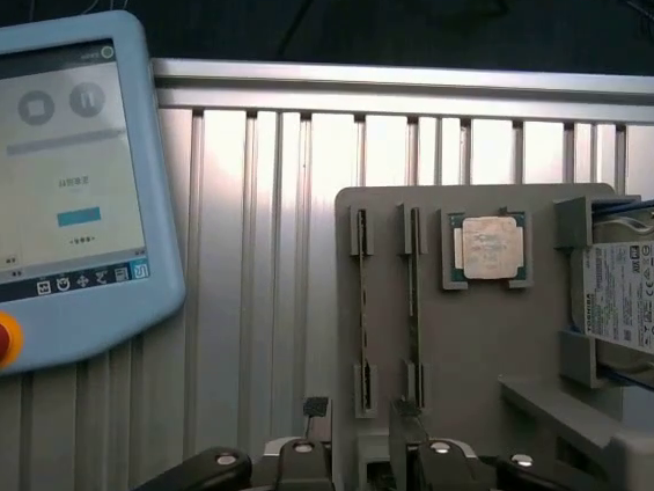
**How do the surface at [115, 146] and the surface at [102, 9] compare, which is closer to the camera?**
The surface at [115, 146]

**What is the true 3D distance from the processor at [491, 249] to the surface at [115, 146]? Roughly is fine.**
27 centimetres

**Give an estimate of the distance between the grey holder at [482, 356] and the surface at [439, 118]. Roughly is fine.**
18 centimetres

